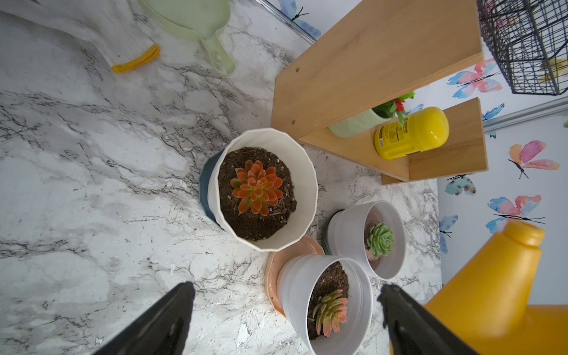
Operator: What is the projected distance from the fingertips to the succulent near (257, 184) along the approach direction?
Robot: 15.4 centimeters.
Operator: If I wanted my jaws lined up with the peach saucer near (306, 247), how far would I slide sideways?
Robot: 3.9 centimeters to the right.
Operator: Does the TCP fall short of the peach saucer near (306, 247) after 11 centimeters along its heading?
Robot: Yes.
